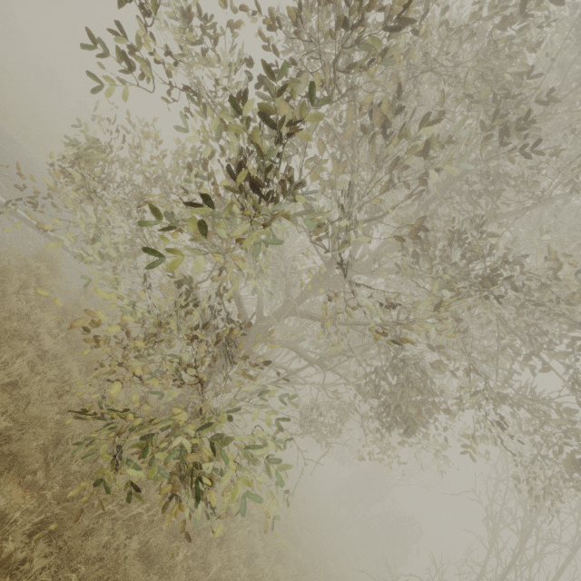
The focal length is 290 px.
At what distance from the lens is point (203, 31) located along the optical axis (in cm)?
365

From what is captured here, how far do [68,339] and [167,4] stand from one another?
7457 millimetres

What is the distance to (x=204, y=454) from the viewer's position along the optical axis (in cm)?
239

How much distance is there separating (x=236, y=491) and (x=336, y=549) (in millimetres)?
22299

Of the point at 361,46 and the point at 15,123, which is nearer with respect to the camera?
the point at 361,46

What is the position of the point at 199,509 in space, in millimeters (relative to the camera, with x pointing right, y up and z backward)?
(-1394, -3349, -4438)

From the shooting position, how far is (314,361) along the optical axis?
831 cm

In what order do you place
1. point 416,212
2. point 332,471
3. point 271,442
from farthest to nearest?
point 332,471
point 416,212
point 271,442

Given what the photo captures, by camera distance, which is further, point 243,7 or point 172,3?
point 172,3

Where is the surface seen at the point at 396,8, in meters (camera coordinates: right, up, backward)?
(0.96, 2.56, -2.64)

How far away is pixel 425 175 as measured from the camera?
414 centimetres

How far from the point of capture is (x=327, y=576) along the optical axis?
1301 cm

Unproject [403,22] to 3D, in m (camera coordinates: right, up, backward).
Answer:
(1.07, 2.53, -2.74)

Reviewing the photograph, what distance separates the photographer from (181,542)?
6.12m

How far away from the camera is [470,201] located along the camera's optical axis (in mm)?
6043

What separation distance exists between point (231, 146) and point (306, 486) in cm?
2510

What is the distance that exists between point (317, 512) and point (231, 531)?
1642 cm

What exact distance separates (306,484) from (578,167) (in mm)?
24395

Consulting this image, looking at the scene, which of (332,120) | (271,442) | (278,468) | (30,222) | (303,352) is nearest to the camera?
(278,468)

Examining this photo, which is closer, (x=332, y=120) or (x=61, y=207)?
(x=332, y=120)

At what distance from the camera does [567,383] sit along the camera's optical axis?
488cm

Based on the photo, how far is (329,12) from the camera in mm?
4383
